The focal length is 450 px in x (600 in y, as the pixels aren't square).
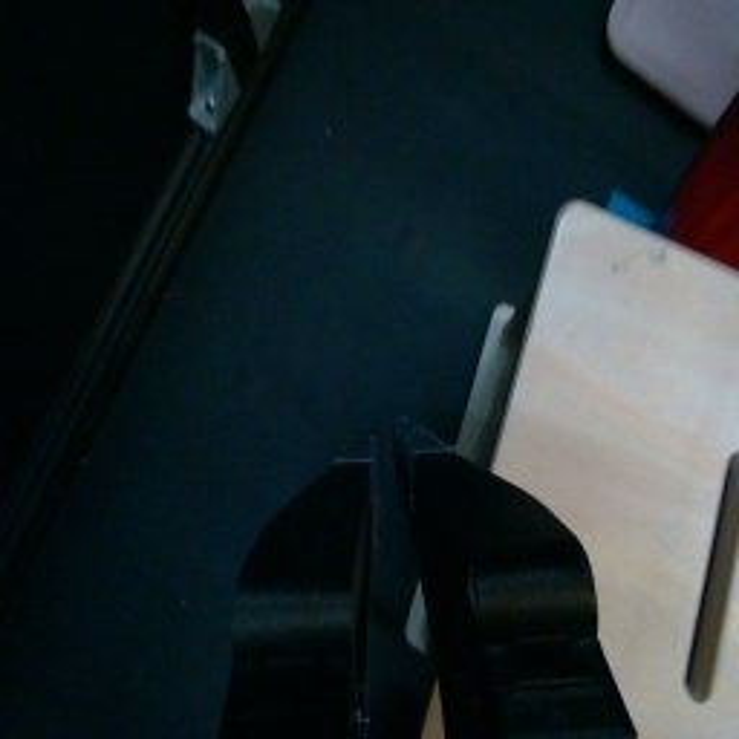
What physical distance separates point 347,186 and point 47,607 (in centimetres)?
28.5

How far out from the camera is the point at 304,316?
0.997 ft

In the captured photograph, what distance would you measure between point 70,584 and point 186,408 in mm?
110

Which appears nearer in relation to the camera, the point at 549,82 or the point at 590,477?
the point at 590,477

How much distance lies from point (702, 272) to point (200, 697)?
1.018 ft

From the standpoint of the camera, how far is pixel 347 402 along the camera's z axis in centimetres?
29.7

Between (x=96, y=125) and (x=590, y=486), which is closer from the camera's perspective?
(x=590, y=486)

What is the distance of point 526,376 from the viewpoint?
16.7 cm

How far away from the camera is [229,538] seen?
0.285 m

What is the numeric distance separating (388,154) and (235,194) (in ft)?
0.362

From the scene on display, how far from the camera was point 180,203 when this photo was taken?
311 millimetres

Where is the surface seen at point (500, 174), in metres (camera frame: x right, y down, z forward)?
(0.091, -0.107, 0.318)

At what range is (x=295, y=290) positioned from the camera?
30.6 cm

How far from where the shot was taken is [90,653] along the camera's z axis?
0.915ft

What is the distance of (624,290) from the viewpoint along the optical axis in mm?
171

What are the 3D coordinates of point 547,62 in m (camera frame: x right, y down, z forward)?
(0.129, -0.174, 0.331)

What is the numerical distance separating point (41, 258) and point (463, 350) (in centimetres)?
25.8

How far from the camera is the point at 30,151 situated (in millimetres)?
231

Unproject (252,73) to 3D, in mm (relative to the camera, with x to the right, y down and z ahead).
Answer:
(-87, -164, 324)

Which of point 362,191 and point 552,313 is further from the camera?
point 362,191

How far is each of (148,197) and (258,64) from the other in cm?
10.7
